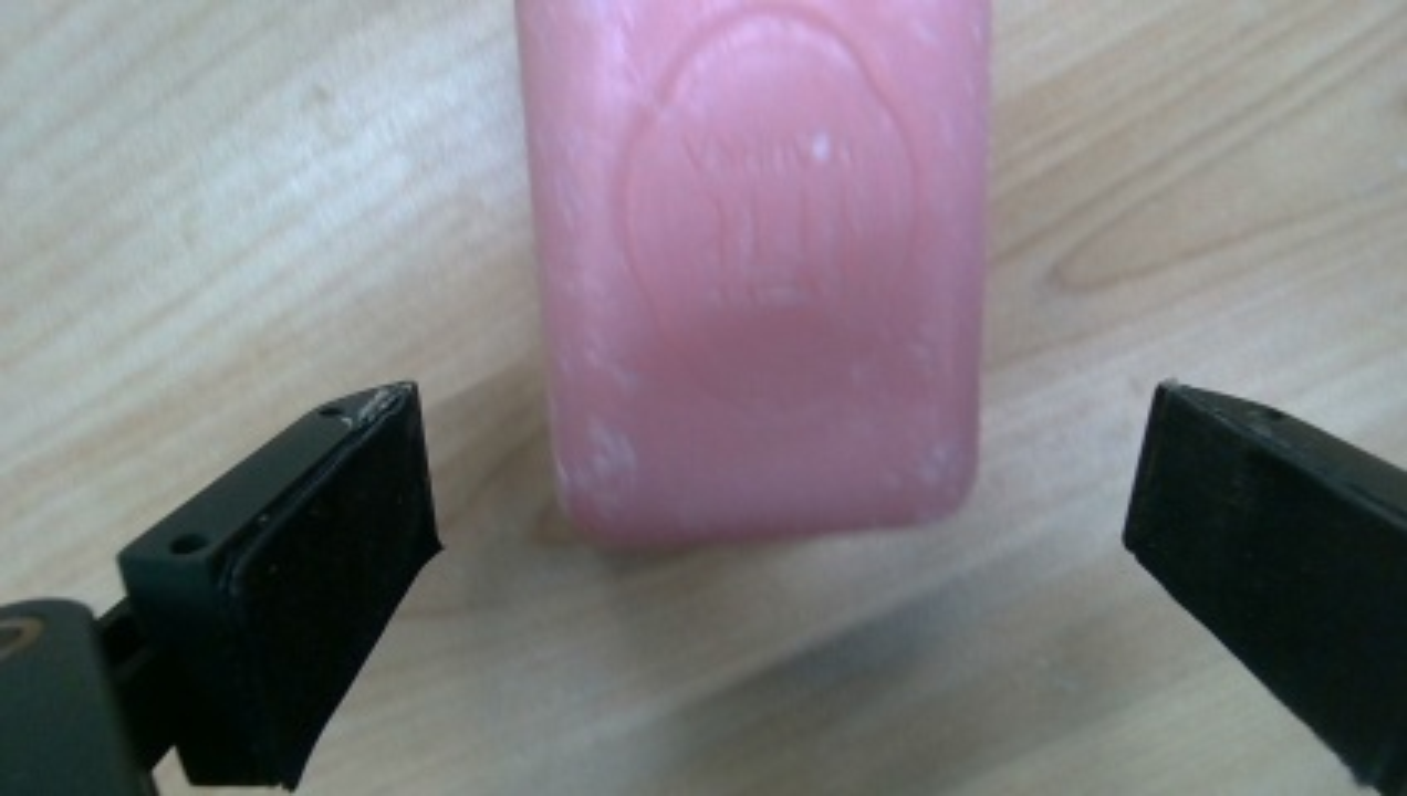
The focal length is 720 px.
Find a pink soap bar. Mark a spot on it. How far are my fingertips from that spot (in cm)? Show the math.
Where the fingertips would meet: at (768, 411), depth ≈ 11.2 cm
Pink soap bar: at (758, 131), depth ≈ 7.7 cm
Ahead = object depth - fingertip depth = 7.7 - 11.2 = -3.5 cm
Right of the fingertips ≈ -0.4 cm
Down from the fingertips ≈ -3.1 cm
Distance = √(ahead² + right² + down²) = √((-3.5)² + (-0.4)² + (-3.1)²) = 4.7 cm
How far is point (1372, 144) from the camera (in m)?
0.111
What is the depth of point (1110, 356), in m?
0.116
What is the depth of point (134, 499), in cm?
11.1
